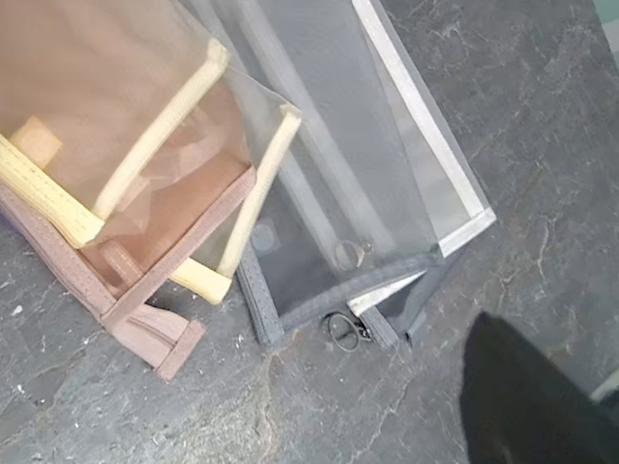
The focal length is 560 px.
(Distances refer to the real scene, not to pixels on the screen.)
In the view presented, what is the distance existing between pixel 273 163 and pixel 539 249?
287mm

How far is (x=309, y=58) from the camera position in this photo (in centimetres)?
33.7

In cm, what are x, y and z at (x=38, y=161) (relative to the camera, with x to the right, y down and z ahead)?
(-12.8, -3.0, 24.6)

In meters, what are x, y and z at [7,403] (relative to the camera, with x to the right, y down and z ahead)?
(-0.148, 0.078, 0.270)

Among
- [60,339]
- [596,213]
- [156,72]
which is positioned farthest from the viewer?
[596,213]

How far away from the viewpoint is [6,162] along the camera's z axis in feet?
0.780

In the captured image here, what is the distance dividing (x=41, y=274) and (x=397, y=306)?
0.231 metres

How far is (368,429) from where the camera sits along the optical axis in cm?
39.6

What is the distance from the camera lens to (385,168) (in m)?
0.355

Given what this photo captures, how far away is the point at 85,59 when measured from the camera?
241 mm

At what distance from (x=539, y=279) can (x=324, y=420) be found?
0.749 feet

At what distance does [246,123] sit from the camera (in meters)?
0.294

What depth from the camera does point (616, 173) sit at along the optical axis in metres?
0.589

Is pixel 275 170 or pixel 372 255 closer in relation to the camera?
pixel 275 170

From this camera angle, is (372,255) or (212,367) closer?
(212,367)

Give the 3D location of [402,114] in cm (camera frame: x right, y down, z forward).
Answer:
(5.5, -7.0, 35.7)

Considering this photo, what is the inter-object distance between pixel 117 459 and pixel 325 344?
141mm

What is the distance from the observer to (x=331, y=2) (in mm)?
330

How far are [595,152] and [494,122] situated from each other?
132mm

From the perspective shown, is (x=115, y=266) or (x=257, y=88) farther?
(x=257, y=88)

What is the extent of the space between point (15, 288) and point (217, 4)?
190 mm

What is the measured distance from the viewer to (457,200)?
1.230 feet

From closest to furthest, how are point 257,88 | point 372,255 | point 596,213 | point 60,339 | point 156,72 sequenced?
point 156,72 → point 60,339 → point 257,88 → point 372,255 → point 596,213
